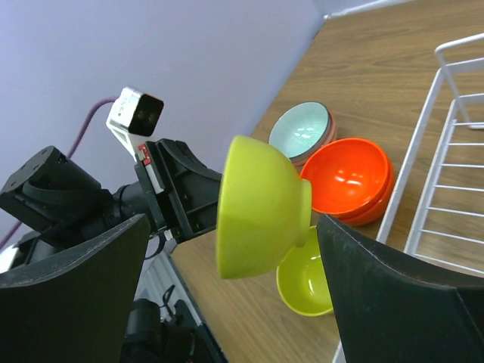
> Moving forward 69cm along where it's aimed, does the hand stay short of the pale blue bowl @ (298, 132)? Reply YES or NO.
NO
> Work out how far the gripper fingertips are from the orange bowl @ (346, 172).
approximately 29.7cm
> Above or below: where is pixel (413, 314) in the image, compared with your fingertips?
below
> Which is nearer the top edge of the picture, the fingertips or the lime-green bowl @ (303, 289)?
the fingertips
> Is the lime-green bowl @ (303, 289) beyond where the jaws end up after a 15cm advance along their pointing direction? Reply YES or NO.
NO
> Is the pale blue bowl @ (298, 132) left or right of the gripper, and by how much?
right 10.4cm
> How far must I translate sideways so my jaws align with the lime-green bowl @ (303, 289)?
right 8.7cm
